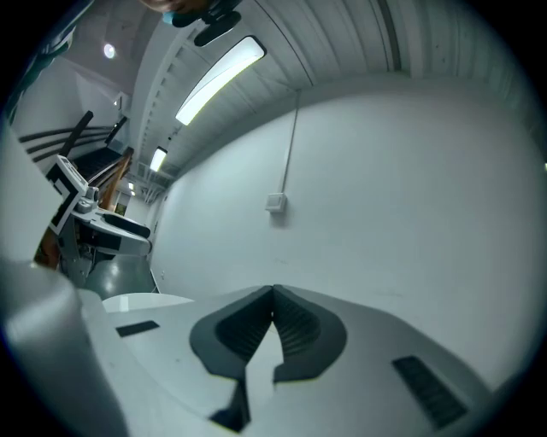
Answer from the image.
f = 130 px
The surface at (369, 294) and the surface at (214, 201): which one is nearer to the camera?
the surface at (369, 294)
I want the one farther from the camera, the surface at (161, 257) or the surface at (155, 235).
the surface at (155, 235)
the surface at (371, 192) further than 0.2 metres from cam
yes
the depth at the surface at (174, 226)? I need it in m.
~1.58 metres
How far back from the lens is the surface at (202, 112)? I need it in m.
~1.27 metres
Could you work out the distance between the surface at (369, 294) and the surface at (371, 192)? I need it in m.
~0.37 metres
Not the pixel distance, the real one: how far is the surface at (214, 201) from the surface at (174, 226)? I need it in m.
~1.08 metres
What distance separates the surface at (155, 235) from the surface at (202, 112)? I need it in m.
~2.89 metres
